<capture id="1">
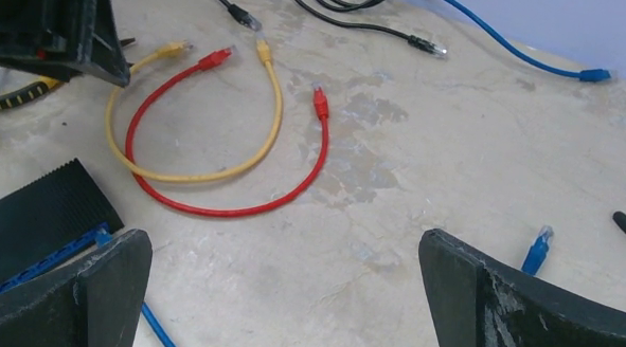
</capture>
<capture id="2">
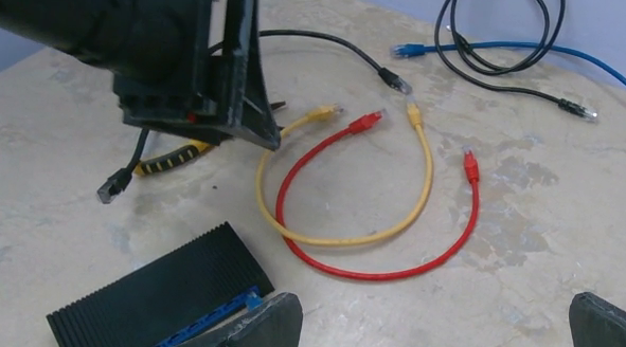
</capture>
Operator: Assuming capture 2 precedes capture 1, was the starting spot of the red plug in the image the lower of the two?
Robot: yes
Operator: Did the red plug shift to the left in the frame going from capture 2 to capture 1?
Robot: yes
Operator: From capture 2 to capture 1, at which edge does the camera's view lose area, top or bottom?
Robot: top
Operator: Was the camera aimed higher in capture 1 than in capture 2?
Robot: no
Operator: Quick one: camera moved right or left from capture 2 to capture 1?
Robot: right
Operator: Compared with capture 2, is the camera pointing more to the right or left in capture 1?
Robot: right
